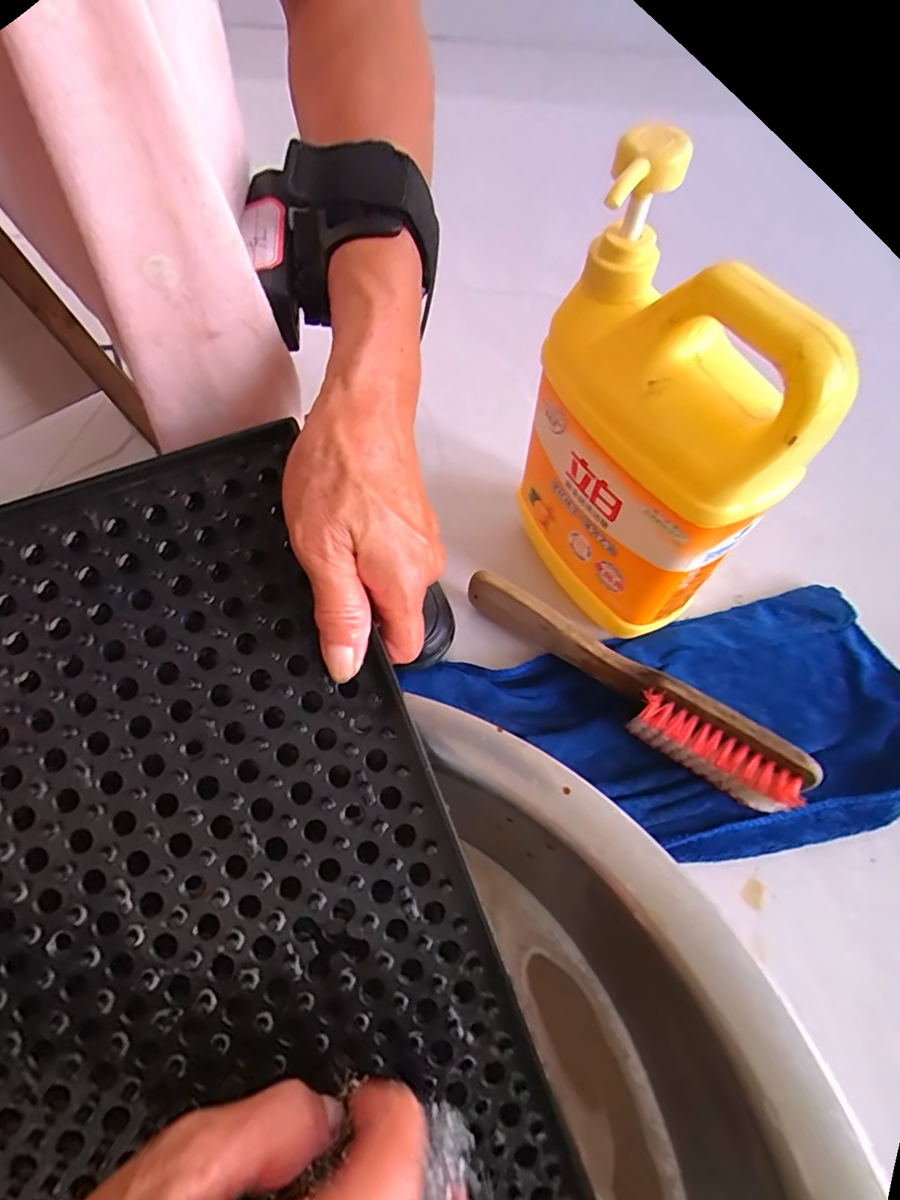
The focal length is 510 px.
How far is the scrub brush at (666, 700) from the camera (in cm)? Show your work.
Edge pixels: (468, 594), (803, 796)
Actual size parallel to the image plane ~ 25.1 cm
Size in the image = sqrt((803 - 468)**2 + (796 - 594)**2) = 391 px
Depth = focal length * actual size / size in the image = 510 * 25.1 / 391 = 32.7 cm
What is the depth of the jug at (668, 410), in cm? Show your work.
Edge pixels: (810, 307), (558, 585)
Actual size parallel to the image plane ~ 21.4 cm
Size in the image = sqrt((810 - 558)**2 + (585 - 307)**2) = 375 px
Depth = focal length * actual size / size in the image = 510 * 21.4 / 375 = 29.1 cm
